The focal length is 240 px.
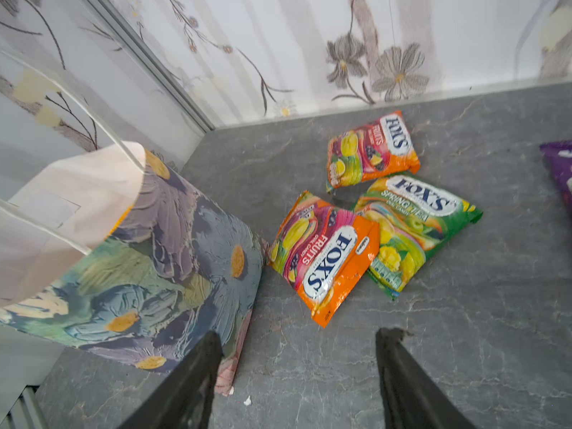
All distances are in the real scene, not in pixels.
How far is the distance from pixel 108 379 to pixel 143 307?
1.252 ft

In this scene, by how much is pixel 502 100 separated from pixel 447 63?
3.82 inches

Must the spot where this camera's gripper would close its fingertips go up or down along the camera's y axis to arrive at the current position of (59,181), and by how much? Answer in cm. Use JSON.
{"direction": "up", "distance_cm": 8.3}

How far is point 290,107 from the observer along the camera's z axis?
0.583m

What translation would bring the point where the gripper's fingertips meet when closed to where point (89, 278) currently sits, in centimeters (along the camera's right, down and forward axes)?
(-13.4, -0.8, 6.9)

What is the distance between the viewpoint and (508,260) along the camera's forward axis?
256mm

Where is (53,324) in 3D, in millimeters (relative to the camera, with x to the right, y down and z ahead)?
(-155, 68, 168)

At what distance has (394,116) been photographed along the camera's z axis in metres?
0.392

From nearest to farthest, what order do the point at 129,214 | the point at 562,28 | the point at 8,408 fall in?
the point at 129,214, the point at 562,28, the point at 8,408

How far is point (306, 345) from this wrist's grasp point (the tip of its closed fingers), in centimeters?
24.3

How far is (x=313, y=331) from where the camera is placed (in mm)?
318

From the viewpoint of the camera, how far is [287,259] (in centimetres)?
34.9

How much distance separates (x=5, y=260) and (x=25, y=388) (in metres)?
0.487

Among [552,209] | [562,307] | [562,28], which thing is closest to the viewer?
[562,307]

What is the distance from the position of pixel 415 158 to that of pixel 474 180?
77mm

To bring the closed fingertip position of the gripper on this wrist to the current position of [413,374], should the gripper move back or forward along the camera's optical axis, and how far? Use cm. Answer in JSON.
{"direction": "back", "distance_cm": 2.4}

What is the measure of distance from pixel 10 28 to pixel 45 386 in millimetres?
659

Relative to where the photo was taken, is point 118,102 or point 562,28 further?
point 118,102

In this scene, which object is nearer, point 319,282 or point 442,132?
point 319,282

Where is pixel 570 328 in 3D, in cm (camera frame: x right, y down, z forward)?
(25.5, 9.6, 21.2)

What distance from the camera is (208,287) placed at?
246mm

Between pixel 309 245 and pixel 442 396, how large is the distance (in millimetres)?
272

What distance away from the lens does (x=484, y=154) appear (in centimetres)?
32.3

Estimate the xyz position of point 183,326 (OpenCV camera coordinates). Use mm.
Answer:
(-94, 97, 230)

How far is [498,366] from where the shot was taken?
0.730 ft

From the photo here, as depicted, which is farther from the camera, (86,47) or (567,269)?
(86,47)

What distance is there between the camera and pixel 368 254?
11.93 inches
